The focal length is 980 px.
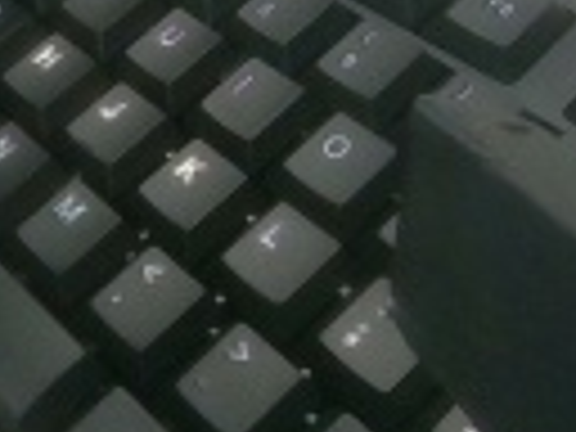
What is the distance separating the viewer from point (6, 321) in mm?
151

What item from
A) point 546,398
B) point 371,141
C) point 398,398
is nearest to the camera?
point 546,398

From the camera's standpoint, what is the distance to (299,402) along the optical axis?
14.5cm

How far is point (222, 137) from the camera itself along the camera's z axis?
0.17m

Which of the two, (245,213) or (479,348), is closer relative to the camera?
(479,348)

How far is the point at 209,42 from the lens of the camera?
0.578ft

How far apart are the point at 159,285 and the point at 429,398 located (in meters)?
0.04

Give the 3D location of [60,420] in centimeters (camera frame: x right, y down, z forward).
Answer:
(-3.4, 3.1, 14.6)

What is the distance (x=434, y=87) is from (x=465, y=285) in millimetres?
87

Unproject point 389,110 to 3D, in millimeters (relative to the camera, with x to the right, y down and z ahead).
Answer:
(16, -18, 170)

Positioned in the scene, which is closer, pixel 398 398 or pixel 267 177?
pixel 398 398

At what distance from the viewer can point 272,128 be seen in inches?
6.58

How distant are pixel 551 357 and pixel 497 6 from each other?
107mm

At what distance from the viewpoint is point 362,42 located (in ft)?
0.57

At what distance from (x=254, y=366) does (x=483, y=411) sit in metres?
0.06

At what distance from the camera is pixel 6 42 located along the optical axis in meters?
0.18

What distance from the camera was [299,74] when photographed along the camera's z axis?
177 mm

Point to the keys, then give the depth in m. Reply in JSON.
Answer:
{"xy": [168, 74], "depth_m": 0.173}
